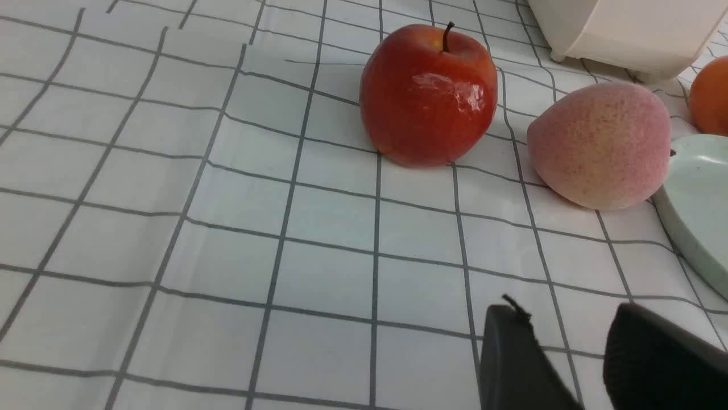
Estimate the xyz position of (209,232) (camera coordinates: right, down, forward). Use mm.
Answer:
(-73, 10, 238)

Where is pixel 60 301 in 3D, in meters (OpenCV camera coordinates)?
(-0.117, 0.034, 0.196)

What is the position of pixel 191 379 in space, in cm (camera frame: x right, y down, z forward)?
(-6.4, 6.1, 18.9)

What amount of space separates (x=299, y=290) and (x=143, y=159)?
0.351 ft

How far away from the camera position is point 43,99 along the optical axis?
27.0cm

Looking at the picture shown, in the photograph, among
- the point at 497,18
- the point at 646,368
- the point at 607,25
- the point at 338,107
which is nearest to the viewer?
the point at 646,368

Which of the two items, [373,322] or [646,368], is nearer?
[646,368]

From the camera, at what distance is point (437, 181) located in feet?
1.011

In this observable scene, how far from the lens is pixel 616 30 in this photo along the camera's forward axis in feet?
1.348

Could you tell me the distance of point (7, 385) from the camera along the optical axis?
17.1 centimetres

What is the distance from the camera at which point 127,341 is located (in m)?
0.192

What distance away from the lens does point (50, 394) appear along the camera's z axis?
172mm

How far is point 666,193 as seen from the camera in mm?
329

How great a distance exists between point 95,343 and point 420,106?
17.9 centimetres

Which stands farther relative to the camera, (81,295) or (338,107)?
(338,107)

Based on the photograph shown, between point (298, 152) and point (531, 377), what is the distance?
0.743 ft

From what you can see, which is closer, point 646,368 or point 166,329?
point 646,368

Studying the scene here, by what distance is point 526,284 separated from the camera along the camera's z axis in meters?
0.269

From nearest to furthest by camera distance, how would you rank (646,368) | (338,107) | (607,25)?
(646,368), (338,107), (607,25)

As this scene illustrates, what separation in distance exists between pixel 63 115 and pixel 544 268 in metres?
0.265

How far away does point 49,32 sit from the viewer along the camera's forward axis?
0.312 metres

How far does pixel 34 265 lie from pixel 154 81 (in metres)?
0.141

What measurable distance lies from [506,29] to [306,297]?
1.205ft
